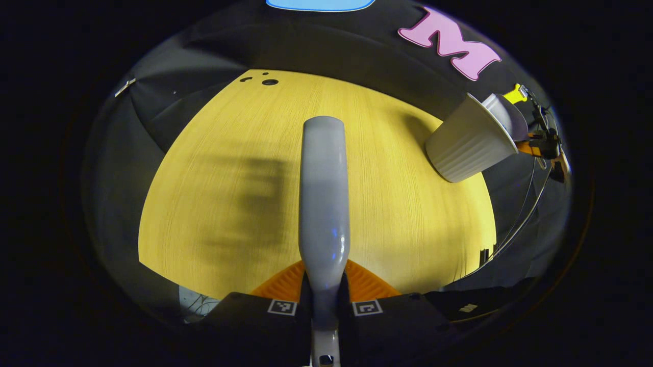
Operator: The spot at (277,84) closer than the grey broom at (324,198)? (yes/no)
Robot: no
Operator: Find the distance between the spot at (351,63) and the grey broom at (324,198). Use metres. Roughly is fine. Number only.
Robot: 0.54
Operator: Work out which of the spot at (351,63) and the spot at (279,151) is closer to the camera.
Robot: spot at (279,151)
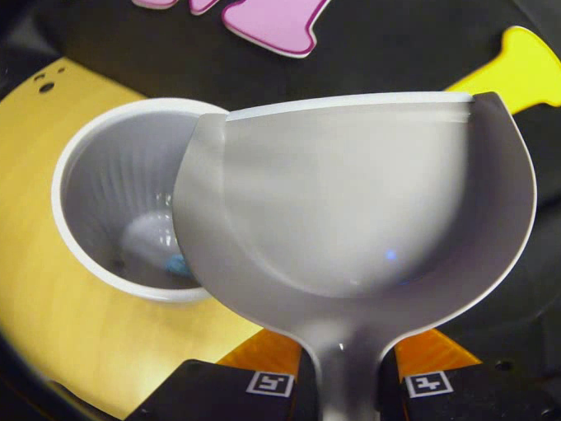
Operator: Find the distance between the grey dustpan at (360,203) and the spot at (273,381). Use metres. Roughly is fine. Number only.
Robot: 0.12
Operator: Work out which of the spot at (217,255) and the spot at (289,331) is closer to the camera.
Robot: spot at (289,331)
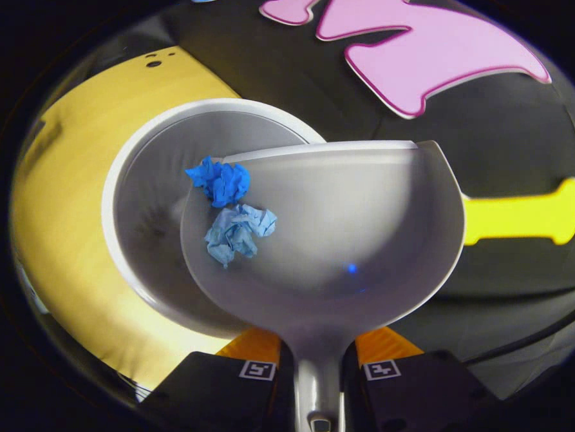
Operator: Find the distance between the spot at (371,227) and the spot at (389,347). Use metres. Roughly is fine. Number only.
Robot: 0.10
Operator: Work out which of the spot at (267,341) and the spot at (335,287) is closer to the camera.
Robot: spot at (267,341)
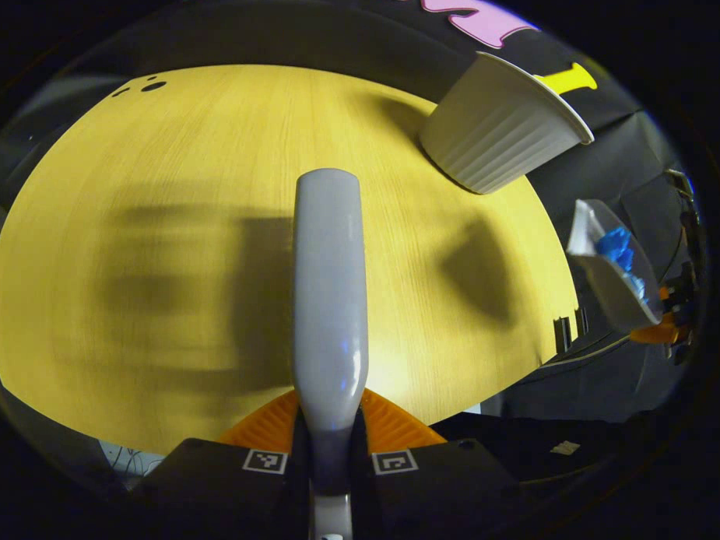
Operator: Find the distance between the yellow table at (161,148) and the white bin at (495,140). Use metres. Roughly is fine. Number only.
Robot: 0.40
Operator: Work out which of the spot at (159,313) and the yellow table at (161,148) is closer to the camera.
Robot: spot at (159,313)
